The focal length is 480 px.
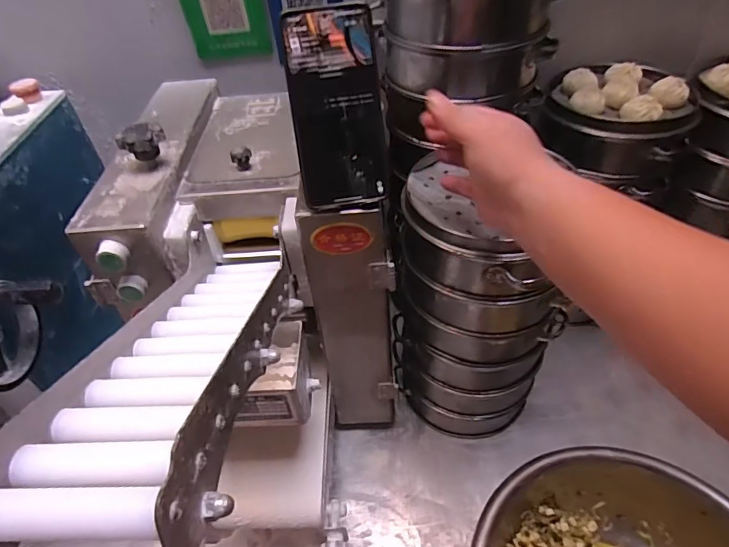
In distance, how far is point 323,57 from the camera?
40.0cm

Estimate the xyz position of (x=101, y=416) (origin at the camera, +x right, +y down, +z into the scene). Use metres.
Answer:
(-0.167, 0.091, 0.301)

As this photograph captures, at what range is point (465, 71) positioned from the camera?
0.586 metres

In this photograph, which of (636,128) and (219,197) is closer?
(219,197)

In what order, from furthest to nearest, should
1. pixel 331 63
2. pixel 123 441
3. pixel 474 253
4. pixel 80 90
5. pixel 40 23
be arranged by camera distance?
pixel 80 90 → pixel 40 23 → pixel 474 253 → pixel 331 63 → pixel 123 441

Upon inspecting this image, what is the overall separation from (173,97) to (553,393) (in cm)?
70.2

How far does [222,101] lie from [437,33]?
307mm

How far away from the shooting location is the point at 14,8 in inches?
26.65

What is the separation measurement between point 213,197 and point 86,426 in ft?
0.955

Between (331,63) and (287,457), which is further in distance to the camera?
(287,457)

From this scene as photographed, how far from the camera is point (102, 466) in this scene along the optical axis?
287mm

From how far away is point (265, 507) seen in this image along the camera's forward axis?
55.8 cm

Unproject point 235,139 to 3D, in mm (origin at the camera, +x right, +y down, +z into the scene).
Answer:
(-162, -168, 600)

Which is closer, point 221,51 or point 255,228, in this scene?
point 255,228

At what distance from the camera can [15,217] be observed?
0.594 m

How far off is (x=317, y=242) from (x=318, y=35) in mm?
180

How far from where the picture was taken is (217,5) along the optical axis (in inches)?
26.13

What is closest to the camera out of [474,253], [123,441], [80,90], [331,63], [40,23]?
[123,441]

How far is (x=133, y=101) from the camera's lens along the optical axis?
0.773 meters

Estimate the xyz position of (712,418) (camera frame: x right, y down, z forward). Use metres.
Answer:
(0.199, 0.083, 0.279)

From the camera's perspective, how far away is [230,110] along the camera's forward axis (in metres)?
0.651

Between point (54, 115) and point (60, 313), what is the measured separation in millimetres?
284

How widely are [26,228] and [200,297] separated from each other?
319mm
